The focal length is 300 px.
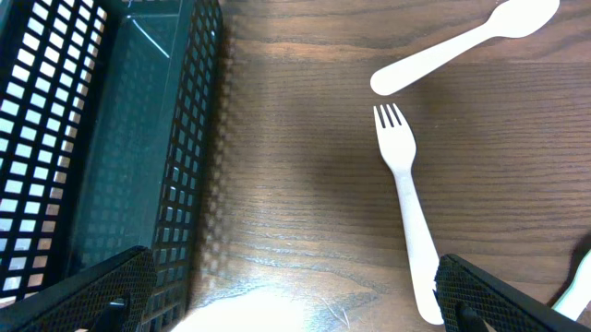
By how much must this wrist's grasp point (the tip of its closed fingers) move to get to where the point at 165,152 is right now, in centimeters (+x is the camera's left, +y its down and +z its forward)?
(6.7, -4.1, 6.3)

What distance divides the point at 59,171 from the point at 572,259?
367 mm

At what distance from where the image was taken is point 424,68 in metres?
0.240

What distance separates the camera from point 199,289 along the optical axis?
21.7 centimetres

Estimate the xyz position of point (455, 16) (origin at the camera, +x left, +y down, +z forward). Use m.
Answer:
(-0.138, -0.126, 0.250)

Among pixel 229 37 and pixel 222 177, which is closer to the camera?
pixel 222 177

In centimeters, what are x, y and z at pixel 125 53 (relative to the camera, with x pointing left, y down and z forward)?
(15.2, -10.1, 27.0)

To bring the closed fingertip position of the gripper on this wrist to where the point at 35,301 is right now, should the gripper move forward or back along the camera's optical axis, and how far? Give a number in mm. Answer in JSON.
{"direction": "back", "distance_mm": 32}

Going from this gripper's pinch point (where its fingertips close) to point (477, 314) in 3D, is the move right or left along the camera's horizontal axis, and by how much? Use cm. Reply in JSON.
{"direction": "right", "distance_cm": 4.7}

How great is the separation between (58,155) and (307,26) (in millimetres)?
224

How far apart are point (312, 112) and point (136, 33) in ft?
0.598

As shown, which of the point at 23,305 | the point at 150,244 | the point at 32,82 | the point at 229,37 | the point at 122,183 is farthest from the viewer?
the point at 229,37

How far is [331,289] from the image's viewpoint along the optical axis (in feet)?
0.683

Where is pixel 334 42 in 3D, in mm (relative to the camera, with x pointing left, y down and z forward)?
(-36, -104, 256)

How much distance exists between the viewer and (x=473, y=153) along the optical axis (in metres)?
0.221

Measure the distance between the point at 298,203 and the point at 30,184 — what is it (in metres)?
0.186

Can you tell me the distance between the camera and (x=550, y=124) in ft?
0.723

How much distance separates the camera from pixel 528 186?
21.1 centimetres

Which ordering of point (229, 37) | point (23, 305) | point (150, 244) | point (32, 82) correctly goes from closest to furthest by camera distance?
1. point (23, 305)
2. point (150, 244)
3. point (32, 82)
4. point (229, 37)

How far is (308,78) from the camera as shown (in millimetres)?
250

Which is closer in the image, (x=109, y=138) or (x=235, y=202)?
(x=235, y=202)

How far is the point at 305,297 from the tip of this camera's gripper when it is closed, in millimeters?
128

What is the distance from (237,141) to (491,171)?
192 mm

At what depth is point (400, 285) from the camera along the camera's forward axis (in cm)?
20.4

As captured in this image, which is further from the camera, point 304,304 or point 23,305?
point 304,304

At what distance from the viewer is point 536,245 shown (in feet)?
0.661

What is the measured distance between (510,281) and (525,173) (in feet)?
0.252
